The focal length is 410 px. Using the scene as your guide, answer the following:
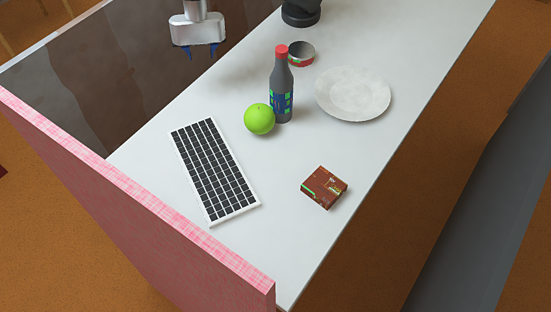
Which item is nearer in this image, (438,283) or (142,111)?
(438,283)

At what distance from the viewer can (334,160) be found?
40.00 inches

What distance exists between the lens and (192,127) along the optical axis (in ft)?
3.480

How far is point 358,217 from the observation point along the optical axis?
5.749 feet

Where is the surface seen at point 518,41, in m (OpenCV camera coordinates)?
(1.430, -0.672, 2.387)

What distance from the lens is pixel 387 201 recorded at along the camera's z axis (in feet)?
5.893

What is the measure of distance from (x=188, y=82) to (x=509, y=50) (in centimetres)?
192.4

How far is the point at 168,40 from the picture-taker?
4.164 feet

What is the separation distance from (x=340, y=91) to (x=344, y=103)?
4.2 centimetres

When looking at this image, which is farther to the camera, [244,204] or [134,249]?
[134,249]

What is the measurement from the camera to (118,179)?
1.876ft

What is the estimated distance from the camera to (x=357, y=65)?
1.209 m

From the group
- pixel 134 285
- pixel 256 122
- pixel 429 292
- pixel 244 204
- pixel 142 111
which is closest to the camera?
pixel 244 204

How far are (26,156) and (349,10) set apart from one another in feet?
5.351

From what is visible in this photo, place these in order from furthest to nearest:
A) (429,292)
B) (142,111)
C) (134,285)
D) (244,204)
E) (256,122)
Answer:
(134,285) > (142,111) > (429,292) > (256,122) > (244,204)

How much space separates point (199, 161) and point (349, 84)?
48.5cm

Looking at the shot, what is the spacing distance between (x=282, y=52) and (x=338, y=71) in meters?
0.319

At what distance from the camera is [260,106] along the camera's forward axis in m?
1.020

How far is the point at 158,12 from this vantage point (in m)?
1.177

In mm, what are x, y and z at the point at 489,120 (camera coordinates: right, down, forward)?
(1085, -179, 2052)

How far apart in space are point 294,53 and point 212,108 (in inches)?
11.54

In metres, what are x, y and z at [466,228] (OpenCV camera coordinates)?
(0.527, 0.200, 1.116)
